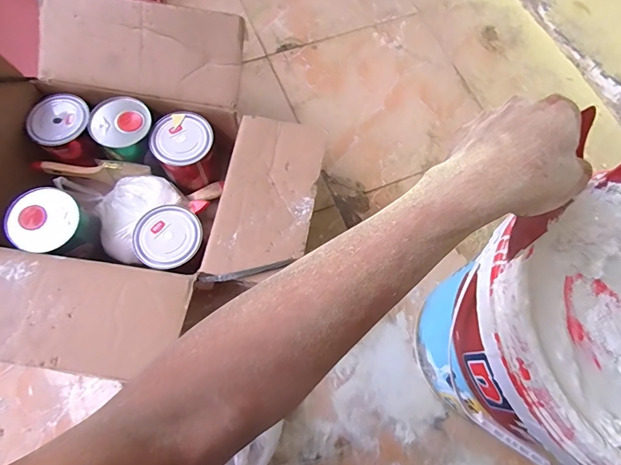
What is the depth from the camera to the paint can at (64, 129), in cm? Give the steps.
Edge pixels: (29, 111), (103, 156)
Actual size across the line of sight ≈ 15.6 cm
Size in the image = √((103 − 29)² + (156 − 111)²) = 87 px
Focal length ≈ 390 px
Depth = focal length × actual size / size in the image = 390 × 15.6 / 87 = 69.9 cm
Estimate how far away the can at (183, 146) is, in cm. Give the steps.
Edge pixels: (183, 111), (184, 191)
Actual size across the line of sight ≈ 14.7 cm
Size in the image = √((184 − 183)² + (191 − 111)²) = 80 px
Depth = focal length × actual size / size in the image = 390 × 14.7 / 80 = 71.7 cm
